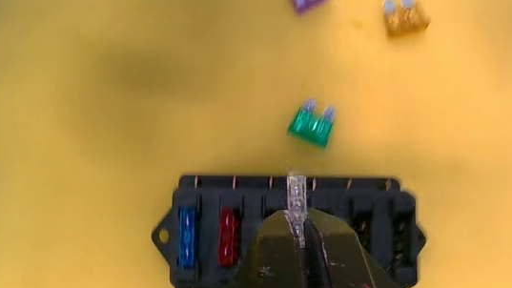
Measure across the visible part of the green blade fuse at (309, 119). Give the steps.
Physical size ≈ 1.7 cm
Opposite edges: (295, 114), (332, 129)
Size in the image = √((332 - 295)² + (129 - 114)²) = 40 px
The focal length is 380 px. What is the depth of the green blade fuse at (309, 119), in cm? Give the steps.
Depth = focal length × physical size / size in the image = 380 × 1.7 / 40 = 16.1 cm
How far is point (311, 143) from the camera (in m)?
0.165
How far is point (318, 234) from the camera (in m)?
0.080
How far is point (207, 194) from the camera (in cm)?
13.4
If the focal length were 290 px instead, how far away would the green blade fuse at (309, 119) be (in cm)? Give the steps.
Depth = focal length × physical size / size in the image = 290 × 1.7 / 40 = 12.3 cm
